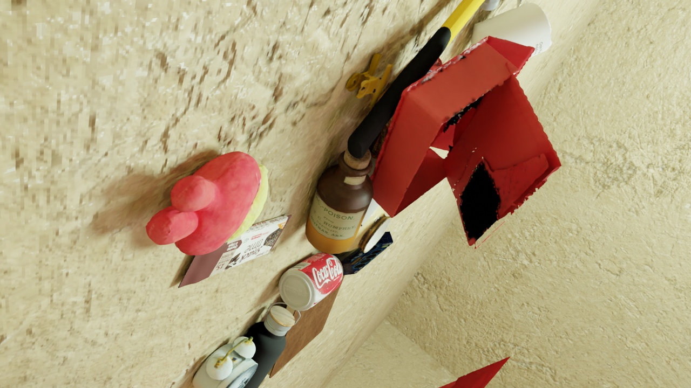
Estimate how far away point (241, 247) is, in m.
0.511
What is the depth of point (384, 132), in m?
0.610
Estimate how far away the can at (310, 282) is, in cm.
75.0
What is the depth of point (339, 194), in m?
0.567
